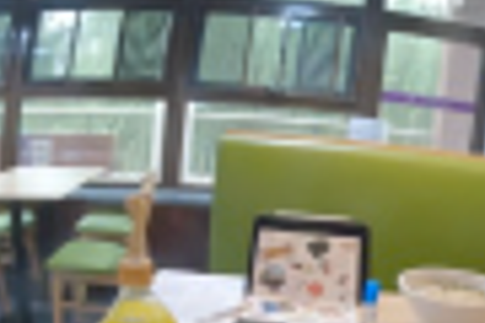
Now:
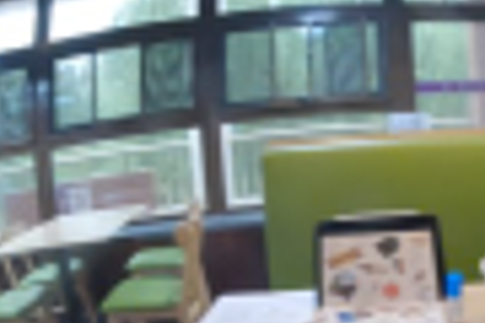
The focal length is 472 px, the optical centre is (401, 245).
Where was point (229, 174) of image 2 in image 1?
[186, 151]
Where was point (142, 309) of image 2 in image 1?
[85, 271]
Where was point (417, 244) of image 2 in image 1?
[346, 250]
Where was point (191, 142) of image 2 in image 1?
[155, 113]
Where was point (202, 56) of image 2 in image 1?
[180, 31]
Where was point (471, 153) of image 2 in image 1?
[417, 170]
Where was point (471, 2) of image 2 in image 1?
[451, 21]
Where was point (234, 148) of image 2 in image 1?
[196, 125]
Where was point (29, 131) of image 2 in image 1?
[4, 77]
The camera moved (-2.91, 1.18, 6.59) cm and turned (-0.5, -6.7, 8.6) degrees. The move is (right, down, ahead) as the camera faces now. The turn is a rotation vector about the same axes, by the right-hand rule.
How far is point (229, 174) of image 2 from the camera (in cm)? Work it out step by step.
In image 1: (186, 151)
Lens distortion: too large to triangulate
Depth by eye ≈ 309.2 cm
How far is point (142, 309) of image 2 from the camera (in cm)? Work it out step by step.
In image 1: (85, 271)
Lens distortion: too large to triangulate
Depth by eye ≈ 181.3 cm
